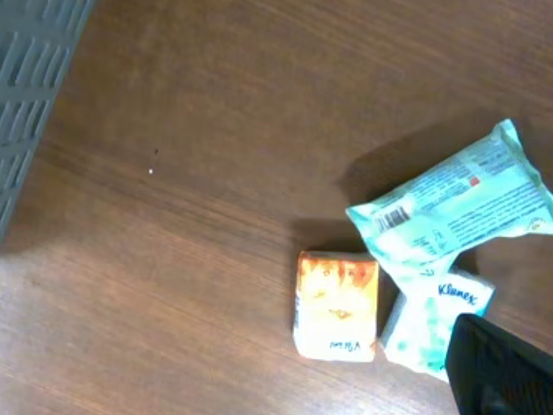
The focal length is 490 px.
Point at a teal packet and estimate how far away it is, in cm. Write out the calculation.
Position in the image: (478, 199)
Opposite edges: (381, 265), (540, 175)
Apparent size = √((540 - 381)² + (265 - 175)²) = 183 px
Physical size ≈ 11.6 cm
Distance = focal length × physical size / apparent size = 490 × 11.6 / 183 = 31.1 cm
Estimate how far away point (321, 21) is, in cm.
35.3
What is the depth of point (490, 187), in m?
0.319
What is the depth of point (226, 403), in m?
0.387
